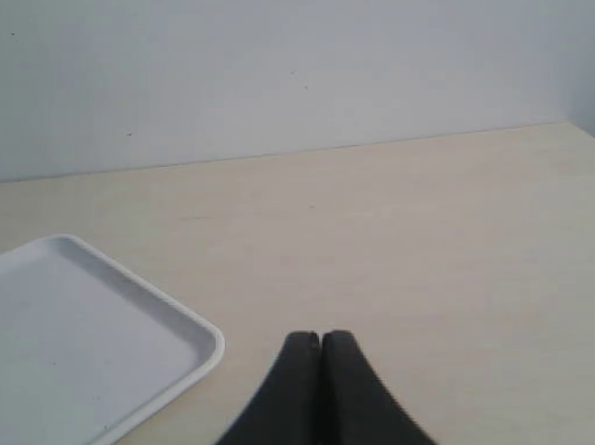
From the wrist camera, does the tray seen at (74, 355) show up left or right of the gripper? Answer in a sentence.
The tray seen at (74, 355) is positioned to the gripper's left.

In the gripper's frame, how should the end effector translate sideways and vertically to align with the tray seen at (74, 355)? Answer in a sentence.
It's 16.8 cm left and 16.1 cm down in the gripper's frame.

